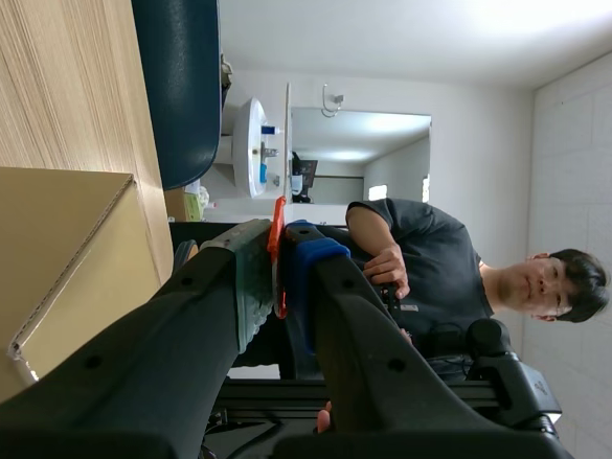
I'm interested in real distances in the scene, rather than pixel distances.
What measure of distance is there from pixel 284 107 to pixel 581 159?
72.19 inches

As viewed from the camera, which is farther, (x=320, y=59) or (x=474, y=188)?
(x=474, y=188)

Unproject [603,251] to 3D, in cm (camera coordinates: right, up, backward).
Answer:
(159.5, -11.9, -212.5)

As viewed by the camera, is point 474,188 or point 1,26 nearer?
point 1,26

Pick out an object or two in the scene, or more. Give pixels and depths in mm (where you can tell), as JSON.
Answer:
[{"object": "person", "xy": [449, 280], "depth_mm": 1093}, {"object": "handle", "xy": [276, 228]}]

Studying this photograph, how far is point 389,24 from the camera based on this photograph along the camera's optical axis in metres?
2.018

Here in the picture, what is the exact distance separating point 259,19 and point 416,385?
2277 millimetres

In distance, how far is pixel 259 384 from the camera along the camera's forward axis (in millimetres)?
883

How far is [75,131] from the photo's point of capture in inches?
13.23

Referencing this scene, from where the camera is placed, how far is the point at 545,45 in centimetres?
210.9

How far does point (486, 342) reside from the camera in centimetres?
97.7

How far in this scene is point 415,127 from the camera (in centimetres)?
281.8

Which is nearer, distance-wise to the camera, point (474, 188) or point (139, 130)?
point (139, 130)

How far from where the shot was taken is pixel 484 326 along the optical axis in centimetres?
101.6

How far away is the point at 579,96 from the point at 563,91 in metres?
0.146

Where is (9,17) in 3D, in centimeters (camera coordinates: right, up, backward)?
(-18.1, 13.0, -25.2)

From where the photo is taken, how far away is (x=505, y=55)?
2.261m

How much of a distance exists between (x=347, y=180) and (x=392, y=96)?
0.729m
